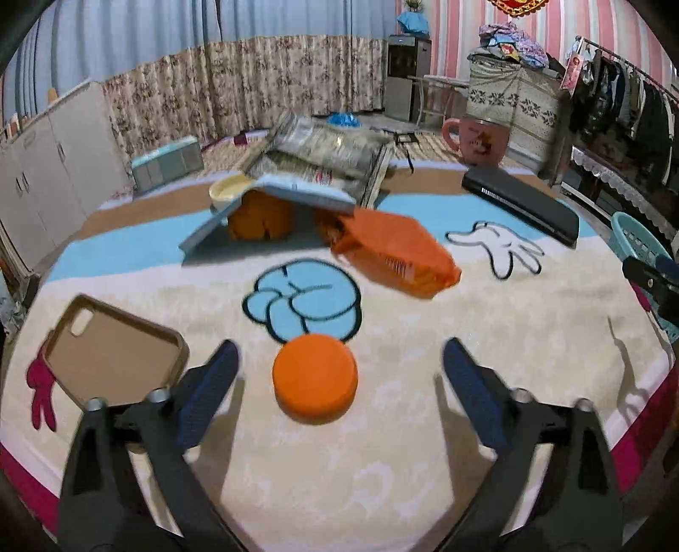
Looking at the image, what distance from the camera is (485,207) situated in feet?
0.796

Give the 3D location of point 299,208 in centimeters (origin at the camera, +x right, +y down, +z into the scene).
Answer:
(-3.6, -5.6, 23.1)

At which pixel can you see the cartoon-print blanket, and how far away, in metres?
(382, 467), 0.087 metres

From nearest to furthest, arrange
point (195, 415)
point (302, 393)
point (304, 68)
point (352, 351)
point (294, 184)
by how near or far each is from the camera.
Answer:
point (195, 415) < point (302, 393) < point (352, 351) < point (294, 184) < point (304, 68)

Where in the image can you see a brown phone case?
(115, 353)

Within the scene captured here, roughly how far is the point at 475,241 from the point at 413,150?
0.746 ft

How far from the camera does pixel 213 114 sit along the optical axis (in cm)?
174.1

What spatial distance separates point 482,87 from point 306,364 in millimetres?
2366

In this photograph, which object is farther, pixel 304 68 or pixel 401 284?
pixel 304 68

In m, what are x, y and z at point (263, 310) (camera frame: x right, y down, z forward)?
(-0.045, 0.024, 0.150)

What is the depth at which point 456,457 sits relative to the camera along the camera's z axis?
0.284 ft

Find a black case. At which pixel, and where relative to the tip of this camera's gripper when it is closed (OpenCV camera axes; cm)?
(522, 204), offset (19.7, -10.5, 9.5)

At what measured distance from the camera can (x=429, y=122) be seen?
2.339 meters

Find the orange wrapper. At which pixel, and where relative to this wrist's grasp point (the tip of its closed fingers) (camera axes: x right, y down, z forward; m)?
(399,251), offset (0.039, -0.047, 0.034)

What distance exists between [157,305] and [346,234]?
5.69 inches

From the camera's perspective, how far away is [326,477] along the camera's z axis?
85 mm

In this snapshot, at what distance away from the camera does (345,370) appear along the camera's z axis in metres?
0.111

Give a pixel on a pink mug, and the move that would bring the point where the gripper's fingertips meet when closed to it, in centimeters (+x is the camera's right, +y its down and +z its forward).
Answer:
(480,140), offset (19.5, -21.3, 16.3)

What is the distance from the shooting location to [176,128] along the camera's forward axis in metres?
1.621

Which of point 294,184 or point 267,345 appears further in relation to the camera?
point 294,184

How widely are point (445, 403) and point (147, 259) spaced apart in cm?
24.5

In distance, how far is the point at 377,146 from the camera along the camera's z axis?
244mm

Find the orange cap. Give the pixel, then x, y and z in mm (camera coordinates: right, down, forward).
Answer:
[314, 378], at (-11, 48, 108)
